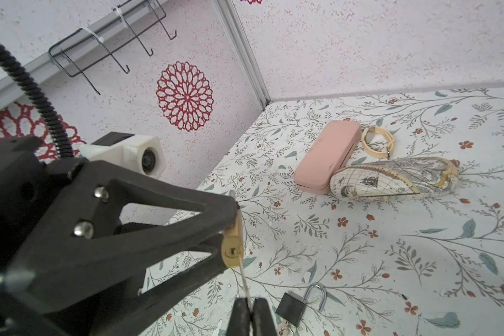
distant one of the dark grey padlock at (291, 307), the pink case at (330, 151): the pink case
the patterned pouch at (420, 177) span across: 55 mm
